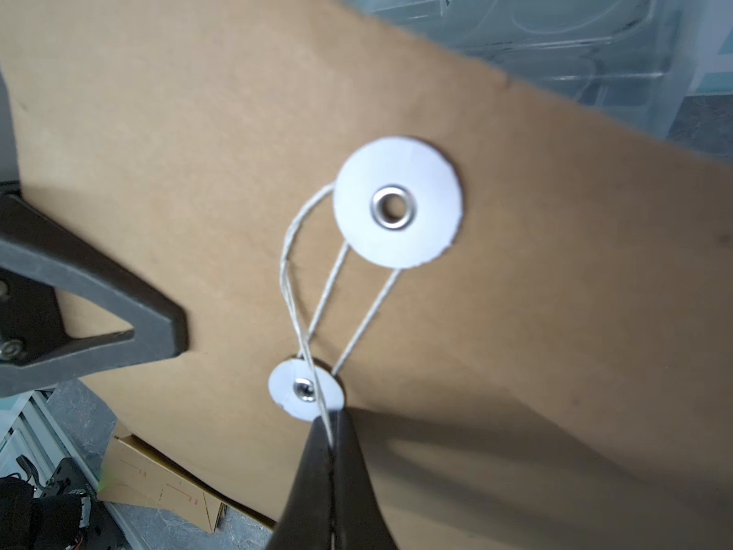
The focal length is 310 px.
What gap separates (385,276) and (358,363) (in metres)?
0.027

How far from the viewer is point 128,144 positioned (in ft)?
0.229

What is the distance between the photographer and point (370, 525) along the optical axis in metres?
0.062

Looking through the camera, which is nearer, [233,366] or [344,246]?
[344,246]

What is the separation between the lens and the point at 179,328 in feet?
0.306

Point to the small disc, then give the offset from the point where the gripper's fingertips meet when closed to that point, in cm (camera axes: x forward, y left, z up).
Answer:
(302,387), offset (-0.6, 0.9, 1.7)

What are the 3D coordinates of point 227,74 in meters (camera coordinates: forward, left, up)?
(0.056, 0.027, 0.037)

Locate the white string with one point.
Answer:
[285,267]

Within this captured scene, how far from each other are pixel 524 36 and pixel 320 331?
0.248m

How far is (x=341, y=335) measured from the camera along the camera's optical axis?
8.0 cm

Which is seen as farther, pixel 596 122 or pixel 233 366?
pixel 233 366

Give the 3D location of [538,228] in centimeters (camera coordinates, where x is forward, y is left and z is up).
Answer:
(5.6, -2.9, 0.7)

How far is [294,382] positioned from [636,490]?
83 mm

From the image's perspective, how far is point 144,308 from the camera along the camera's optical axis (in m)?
0.088

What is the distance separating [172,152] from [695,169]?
0.311ft

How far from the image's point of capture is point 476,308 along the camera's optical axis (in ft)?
0.216

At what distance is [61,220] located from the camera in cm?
9.0

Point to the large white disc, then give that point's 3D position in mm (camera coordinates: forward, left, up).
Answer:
[398, 205], at (59, -6, 12)

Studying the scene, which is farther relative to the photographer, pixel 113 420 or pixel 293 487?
pixel 113 420

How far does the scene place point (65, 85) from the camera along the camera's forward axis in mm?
67
